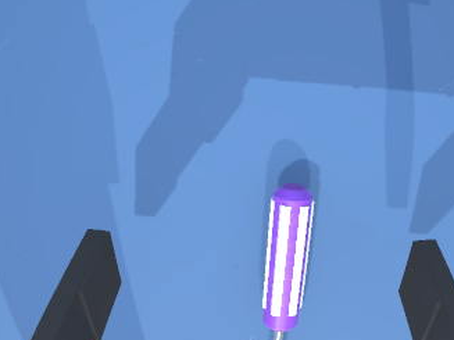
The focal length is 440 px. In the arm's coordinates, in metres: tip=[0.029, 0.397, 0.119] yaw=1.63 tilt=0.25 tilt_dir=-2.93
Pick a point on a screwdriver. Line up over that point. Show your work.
Screwdriver: at (285, 268)
Where the gripper would land: (263, 235)
Gap right in the picture ~ 0.008 m
Gap up in the picture ~ -0.006 m
Picture right, in the arm's axes = (cos(yaw), sin(yaw)) = (cos(1.63), sin(1.63)) = (-0.059, 0.998)
Picture up, in the arm's axes = (-sin(yaw), cos(yaw)) = (-0.998, -0.059)
Move = gap right * picture right + gap up * picture up = 0.008 * (-0.059, 0.998) + (-0.006) * (-0.998, -0.059) = (0.006, 0.008) m
Goal = tip + move = (0.029, 0.397) + (0.006, 0.008) = (0.035, 0.405) m
Length of the move = sqrt(0.006**2 + 0.008**2) = 0.010 m
Already lined up (within 0.02 m)? 0.010 < 0.02, so yes
